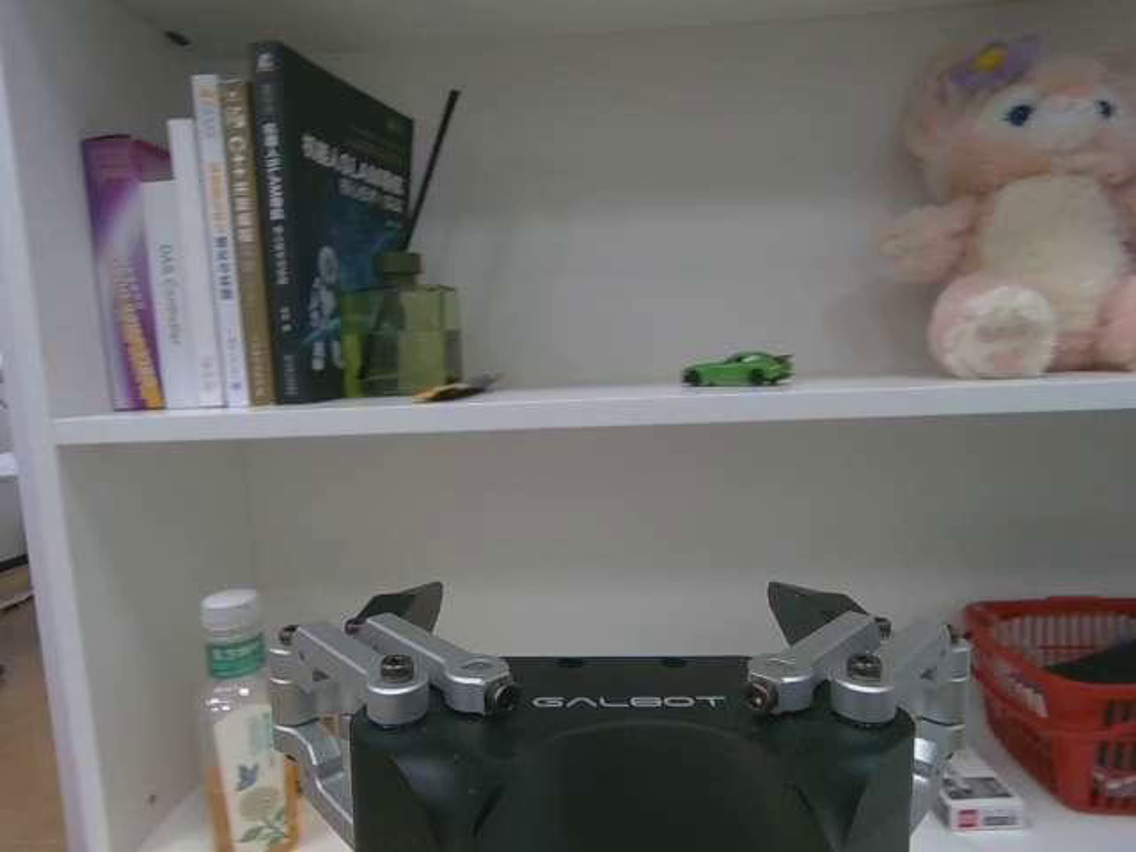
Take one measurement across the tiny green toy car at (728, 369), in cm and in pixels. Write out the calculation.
Real size ~ 7.9 cm
Edge pixels: (683, 372), (792, 366)
Apparent size = sqrt((792 - 683)**2 + (372 - 366)**2) = 109 px
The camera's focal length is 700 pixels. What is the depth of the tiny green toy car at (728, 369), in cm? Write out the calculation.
Distance = focal length * real size / apparent size = 700 * 7.9 / 109 = 50.7 cm
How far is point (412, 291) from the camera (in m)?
0.558
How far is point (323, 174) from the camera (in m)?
0.542
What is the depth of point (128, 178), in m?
0.510
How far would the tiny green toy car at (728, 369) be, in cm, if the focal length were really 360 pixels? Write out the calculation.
Distance = focal length * real size / apparent size = 360 * 7.9 / 109 = 26.1 cm
